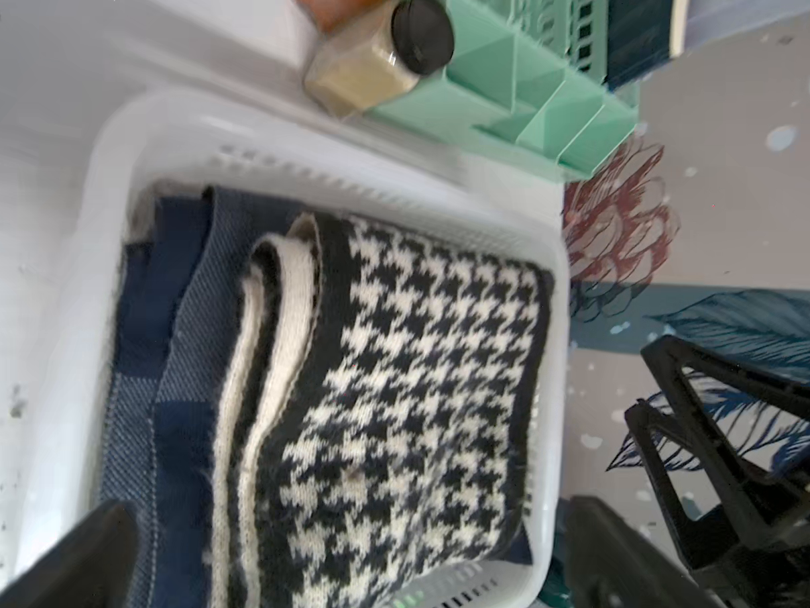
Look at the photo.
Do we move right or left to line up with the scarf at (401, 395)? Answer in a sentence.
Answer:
To line up with the scarf at (401, 395), the gripper must shift right.
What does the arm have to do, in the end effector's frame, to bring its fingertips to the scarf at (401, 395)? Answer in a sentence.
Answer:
The fingertips will meet the scarf at (401, 395) after a gripper-frame move of 2.6 cm right, 8.4 cm down and 12.5 cm forward.
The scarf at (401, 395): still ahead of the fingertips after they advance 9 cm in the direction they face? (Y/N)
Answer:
Y
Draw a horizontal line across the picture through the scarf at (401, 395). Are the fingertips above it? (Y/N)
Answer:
N.
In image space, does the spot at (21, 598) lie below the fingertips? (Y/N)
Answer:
Y.
